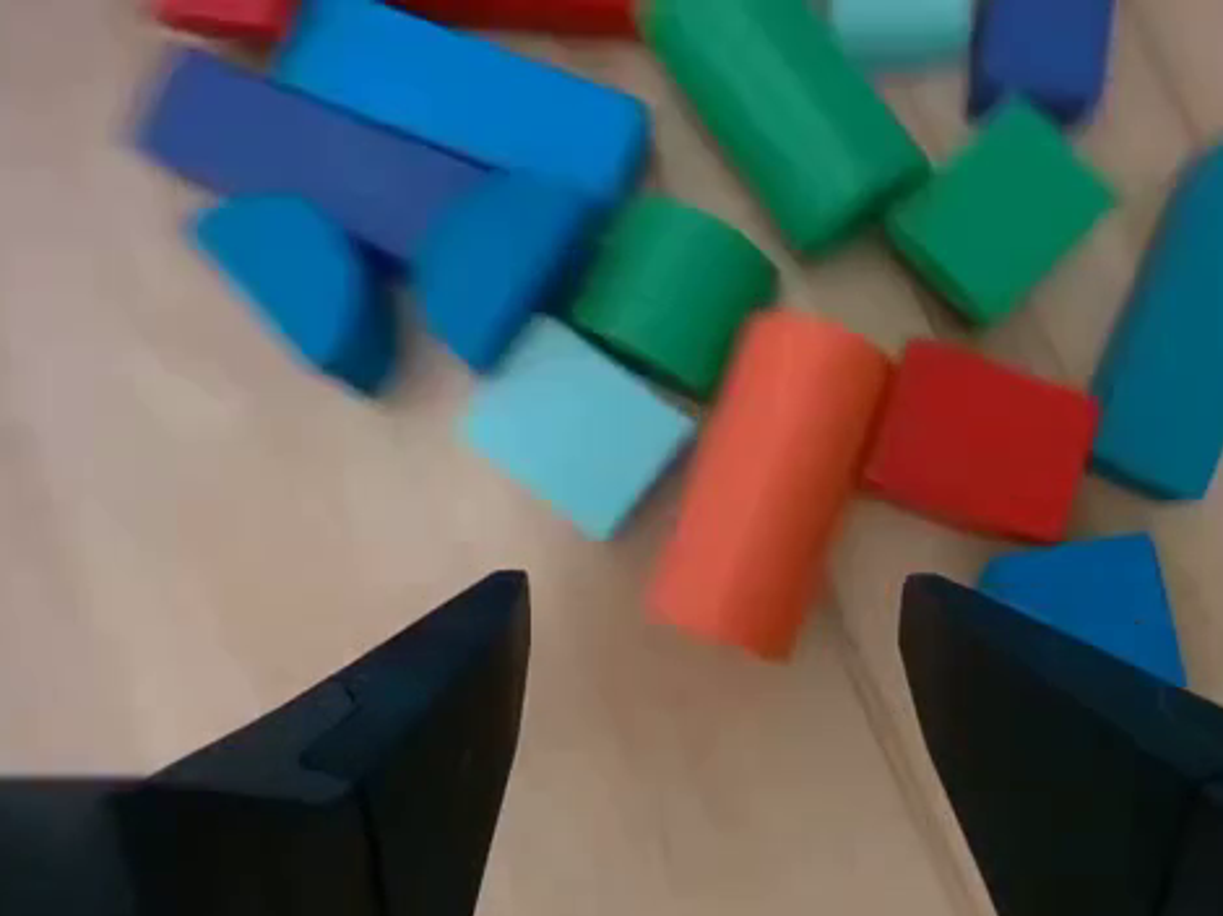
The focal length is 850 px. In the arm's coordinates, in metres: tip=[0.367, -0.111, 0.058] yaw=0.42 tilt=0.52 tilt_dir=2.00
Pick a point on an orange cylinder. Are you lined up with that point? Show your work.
Orange cylinder: pixel (766, 474)
Where the gripper would land: (703, 624)
Gap right in the picture ≈ 0.012 m
Gap up in the picture ≈ 0.026 m
Picture right, in the arm's axes = (cos(yaw), sin(yaw)) = (cos(0.42), sin(0.42)) = (0.913, 0.408)
Picture up, in the arm's axes = (-sin(yaw), cos(yaw)) = (-0.408, 0.913)
Move = gap right × picture right + gap up × picture up = 0.012 × (0.913, 0.408) + 0.026 × (-0.408, 0.913) = (0.000, 0.029) m
Goal = tip + move = (0.367, -0.111) + (0.000, 0.029) = (0.367, -0.082) m
Length of the move = √(0.000² + 0.029²) = 0.029 m
Lined up (within 0.02 m)? 0.029 ≥ 0.02, so no
